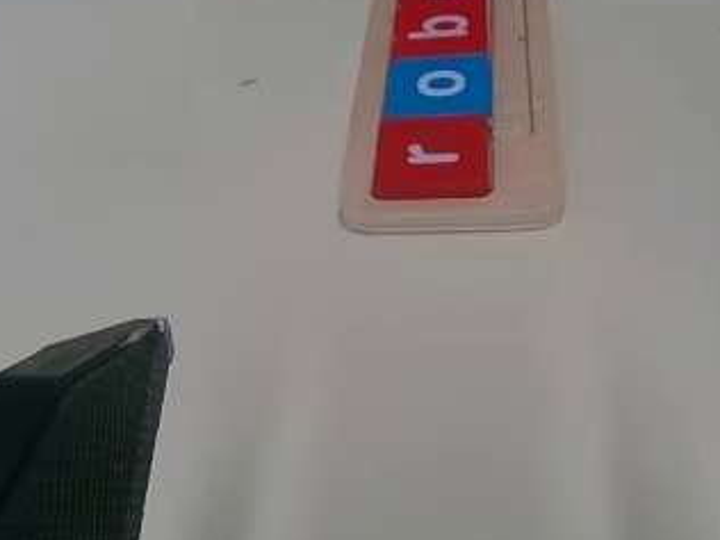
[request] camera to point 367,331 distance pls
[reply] The camera is 8.1 in from point 367,331.
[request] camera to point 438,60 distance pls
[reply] The camera is 10.5 in from point 438,60.
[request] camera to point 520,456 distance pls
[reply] The camera is 7.0 in from point 520,456.
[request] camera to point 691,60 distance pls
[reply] The camera is 10.3 in from point 691,60.
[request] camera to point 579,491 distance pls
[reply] The camera is 6.8 in from point 579,491.
